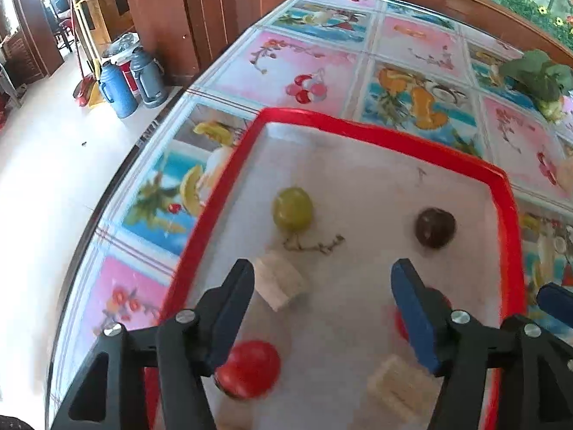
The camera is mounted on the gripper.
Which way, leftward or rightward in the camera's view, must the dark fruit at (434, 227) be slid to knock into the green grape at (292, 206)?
leftward

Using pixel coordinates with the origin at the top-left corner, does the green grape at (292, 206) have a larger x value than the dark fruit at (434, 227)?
no

